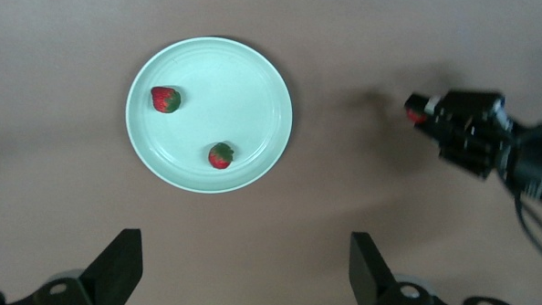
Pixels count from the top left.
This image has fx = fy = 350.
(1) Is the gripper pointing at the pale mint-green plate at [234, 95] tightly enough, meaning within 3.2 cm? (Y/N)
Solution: N
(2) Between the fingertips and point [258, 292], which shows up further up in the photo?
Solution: the fingertips
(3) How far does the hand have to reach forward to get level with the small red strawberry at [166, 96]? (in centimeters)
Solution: 25.1 cm
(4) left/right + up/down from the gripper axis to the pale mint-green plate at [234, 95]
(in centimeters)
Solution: left: 3.4 cm, then up: 6.6 cm
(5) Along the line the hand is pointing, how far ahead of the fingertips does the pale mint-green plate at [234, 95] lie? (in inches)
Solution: 11.4 in
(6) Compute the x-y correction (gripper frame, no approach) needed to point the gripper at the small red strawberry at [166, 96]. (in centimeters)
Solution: left: 10.9 cm, then up: 6.6 cm
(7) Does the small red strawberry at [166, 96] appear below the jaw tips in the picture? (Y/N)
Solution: N
